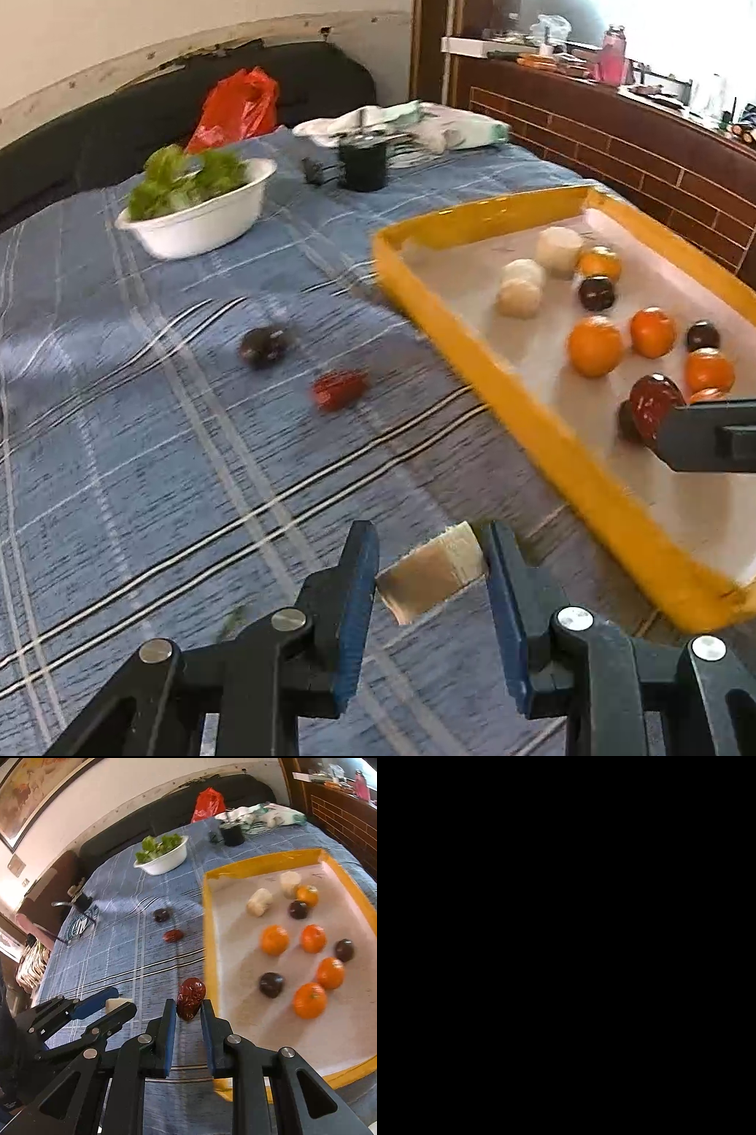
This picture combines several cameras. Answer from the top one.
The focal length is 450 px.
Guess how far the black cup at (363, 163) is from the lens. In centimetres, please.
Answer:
Approx. 41.4 centimetres.
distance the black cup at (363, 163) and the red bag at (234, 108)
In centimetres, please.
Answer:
Approx. 74.2 centimetres.
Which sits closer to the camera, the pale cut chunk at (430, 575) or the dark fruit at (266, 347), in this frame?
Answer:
The pale cut chunk.
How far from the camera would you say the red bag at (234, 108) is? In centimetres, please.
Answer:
Approx. 81.5 centimetres.
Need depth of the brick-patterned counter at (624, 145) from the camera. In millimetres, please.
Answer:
Approx. 853 millimetres.
